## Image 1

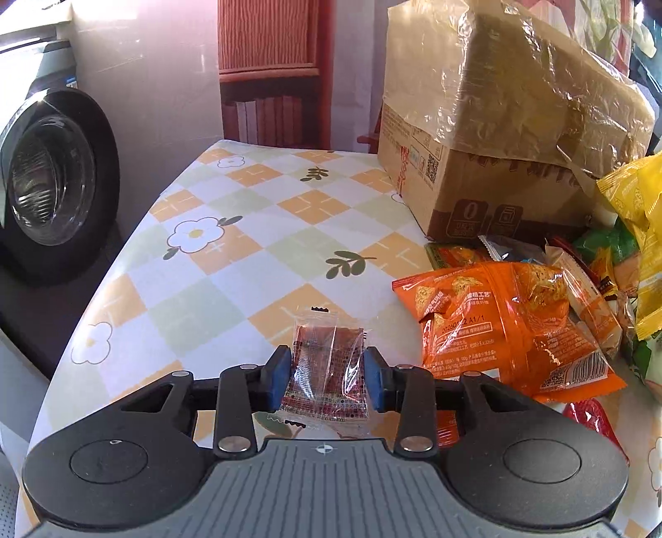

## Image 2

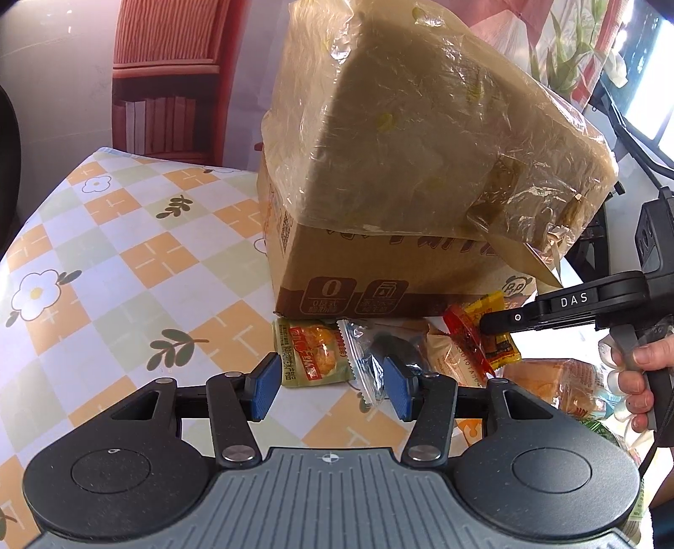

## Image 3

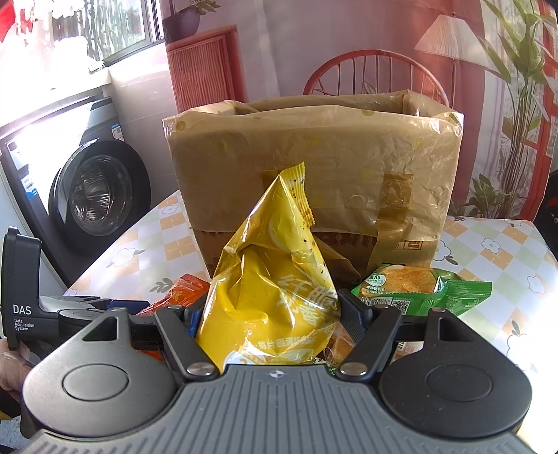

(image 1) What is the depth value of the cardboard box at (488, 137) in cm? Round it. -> 20 cm
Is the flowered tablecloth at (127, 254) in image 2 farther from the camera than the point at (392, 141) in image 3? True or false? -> True
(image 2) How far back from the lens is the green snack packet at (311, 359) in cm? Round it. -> 22 cm
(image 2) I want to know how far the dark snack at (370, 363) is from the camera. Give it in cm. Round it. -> 23 cm
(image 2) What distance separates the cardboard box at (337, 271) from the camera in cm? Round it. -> 21 cm
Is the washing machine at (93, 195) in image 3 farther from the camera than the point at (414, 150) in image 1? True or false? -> True
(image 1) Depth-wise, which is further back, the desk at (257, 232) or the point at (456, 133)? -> The desk at (257, 232)
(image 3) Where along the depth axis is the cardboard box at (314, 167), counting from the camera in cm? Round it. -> 22 cm
